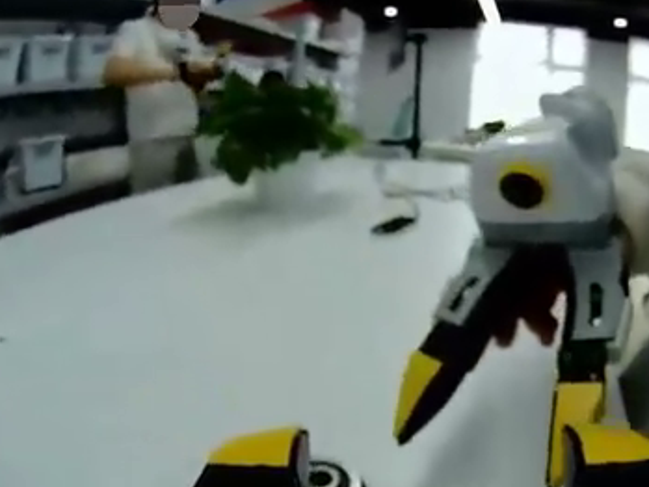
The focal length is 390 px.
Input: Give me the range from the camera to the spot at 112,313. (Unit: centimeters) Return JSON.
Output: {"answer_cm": 41.1}
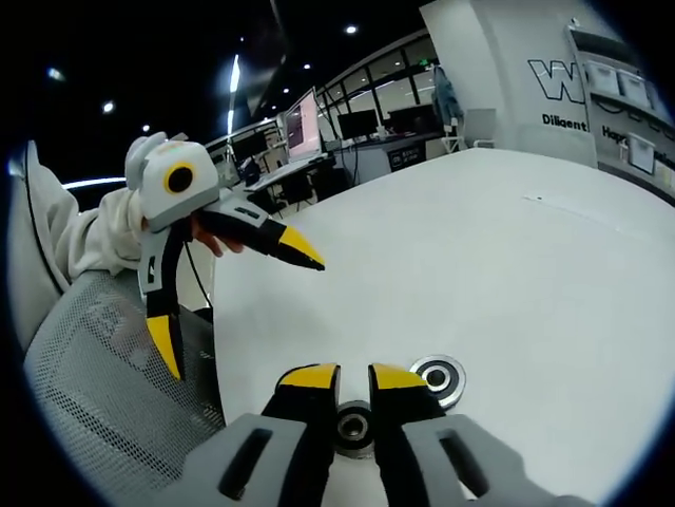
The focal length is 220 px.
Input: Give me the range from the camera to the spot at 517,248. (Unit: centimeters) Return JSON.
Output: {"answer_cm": 22.7}
